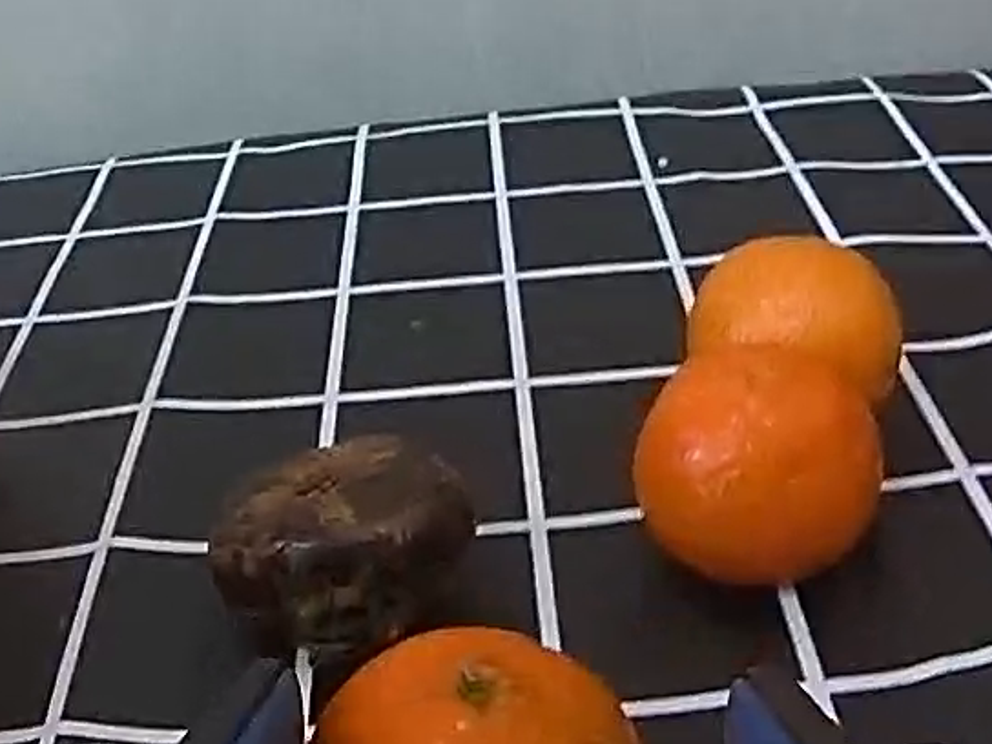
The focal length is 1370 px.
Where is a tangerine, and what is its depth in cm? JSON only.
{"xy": [821, 299], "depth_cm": 23.7}
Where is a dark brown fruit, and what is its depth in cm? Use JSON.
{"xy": [336, 546], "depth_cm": 19.7}
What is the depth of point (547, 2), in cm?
43.7
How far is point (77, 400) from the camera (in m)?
0.287
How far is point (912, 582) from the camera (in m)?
0.218
